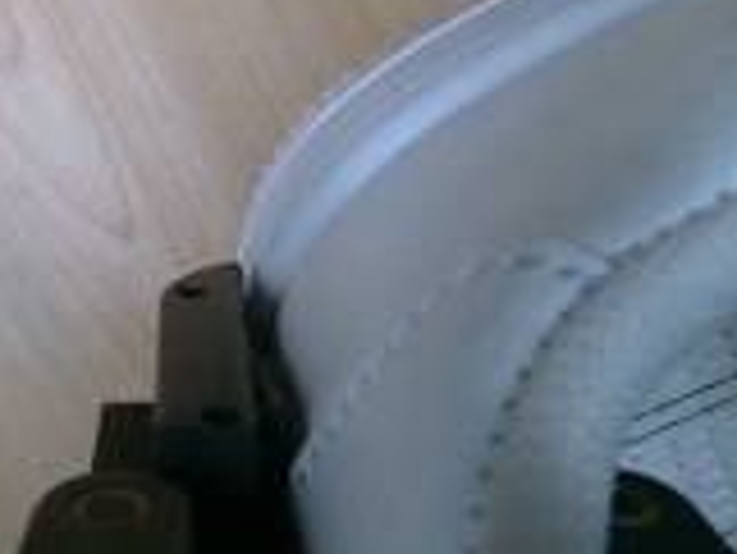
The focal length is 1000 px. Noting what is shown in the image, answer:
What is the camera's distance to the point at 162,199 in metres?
0.20

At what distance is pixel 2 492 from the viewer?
0.693 ft

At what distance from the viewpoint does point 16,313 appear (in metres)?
0.20

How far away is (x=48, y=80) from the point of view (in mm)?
189

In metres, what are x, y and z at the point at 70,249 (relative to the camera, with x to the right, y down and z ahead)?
(-0.061, -0.006, 0.199)

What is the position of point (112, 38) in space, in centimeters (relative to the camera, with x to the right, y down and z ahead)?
(-5.0, -4.6, 18.9)

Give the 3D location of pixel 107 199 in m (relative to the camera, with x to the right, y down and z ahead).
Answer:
(-0.053, -0.016, 0.197)

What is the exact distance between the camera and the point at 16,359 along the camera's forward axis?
204mm

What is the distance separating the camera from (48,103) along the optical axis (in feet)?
0.62

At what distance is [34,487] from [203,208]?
7.4cm

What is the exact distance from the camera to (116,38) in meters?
0.19

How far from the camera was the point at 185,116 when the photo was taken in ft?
0.64

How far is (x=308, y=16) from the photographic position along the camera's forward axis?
191 mm

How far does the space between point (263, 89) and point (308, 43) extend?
12 millimetres

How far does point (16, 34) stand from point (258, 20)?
48 millimetres
